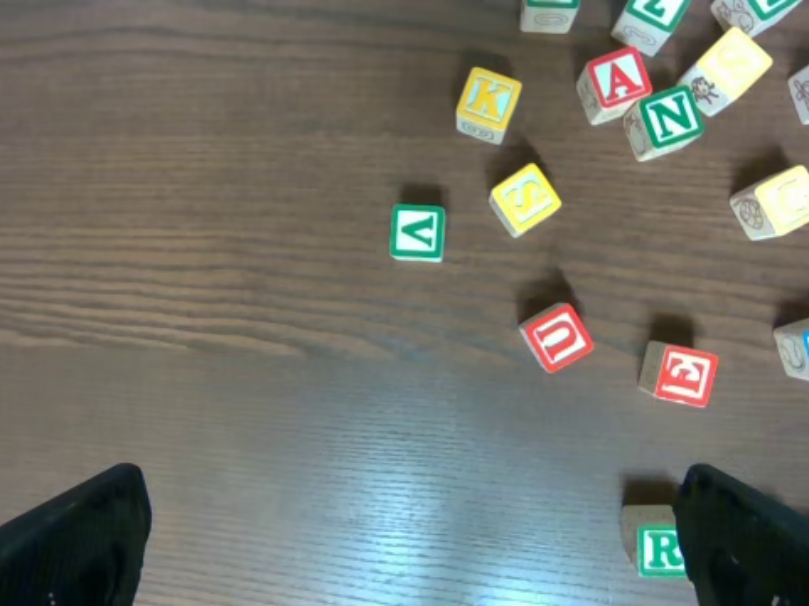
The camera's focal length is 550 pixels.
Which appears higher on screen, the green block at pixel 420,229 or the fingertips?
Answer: The green block at pixel 420,229 is higher in the camera image.
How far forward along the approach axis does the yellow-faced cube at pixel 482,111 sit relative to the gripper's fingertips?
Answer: Around 26 cm to go.
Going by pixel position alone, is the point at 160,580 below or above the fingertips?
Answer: The point at 160,580 appears below the fingertips in the image.
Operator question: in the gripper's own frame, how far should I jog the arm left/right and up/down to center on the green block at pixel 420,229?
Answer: Aligning the claw with the green block at pixel 420,229 in the end effector's frame takes 1 cm to the right and 3 cm down.
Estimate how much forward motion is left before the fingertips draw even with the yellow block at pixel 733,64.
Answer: Looks like 26 cm.
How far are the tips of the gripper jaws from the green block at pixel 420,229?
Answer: 23 cm in a straight line.
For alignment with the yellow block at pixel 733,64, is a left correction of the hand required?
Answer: No.
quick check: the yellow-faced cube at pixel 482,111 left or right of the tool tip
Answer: It's right for the yellow-faced cube at pixel 482,111.
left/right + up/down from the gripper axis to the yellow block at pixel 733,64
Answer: The in-plane displacement from the gripper axis to the yellow block at pixel 733,64 amounts to 18 cm to the right and 6 cm up.
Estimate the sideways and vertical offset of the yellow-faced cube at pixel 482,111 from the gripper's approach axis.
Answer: You'd move 4 cm to the right and 3 cm up.
